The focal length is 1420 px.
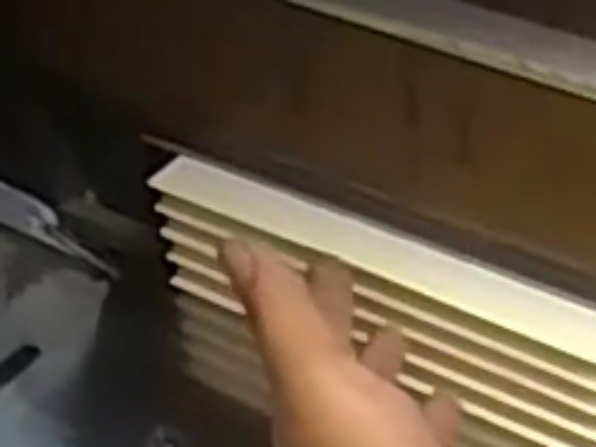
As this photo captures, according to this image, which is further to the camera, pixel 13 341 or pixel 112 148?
pixel 112 148

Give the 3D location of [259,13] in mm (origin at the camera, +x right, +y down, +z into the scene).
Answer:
(-14, -78, 535)

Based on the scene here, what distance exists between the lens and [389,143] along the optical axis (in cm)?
52.6

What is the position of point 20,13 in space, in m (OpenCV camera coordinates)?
(-0.123, -0.093, 0.641)

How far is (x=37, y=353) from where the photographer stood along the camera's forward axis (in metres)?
0.601

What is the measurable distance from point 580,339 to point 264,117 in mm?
158

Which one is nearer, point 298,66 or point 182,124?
point 298,66

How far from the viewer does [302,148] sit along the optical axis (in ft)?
1.859

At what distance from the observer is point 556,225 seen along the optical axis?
1.642 ft

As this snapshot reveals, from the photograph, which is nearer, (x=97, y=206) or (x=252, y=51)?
(x=252, y=51)

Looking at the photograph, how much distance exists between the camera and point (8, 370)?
0.592 m

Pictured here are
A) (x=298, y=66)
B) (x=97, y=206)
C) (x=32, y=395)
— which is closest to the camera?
(x=298, y=66)

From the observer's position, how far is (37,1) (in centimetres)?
63.2

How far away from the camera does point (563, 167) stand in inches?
19.21

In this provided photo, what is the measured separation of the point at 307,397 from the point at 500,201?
0.426ft

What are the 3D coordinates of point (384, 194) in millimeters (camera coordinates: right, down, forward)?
(33, -11, 546)

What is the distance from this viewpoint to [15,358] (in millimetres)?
594

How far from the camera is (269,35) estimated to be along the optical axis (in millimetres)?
539

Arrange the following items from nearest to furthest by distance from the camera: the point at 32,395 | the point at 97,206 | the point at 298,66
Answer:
the point at 298,66, the point at 32,395, the point at 97,206

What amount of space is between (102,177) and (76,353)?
9.1 cm

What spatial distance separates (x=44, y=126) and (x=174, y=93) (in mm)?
89

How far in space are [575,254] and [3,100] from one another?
301 mm
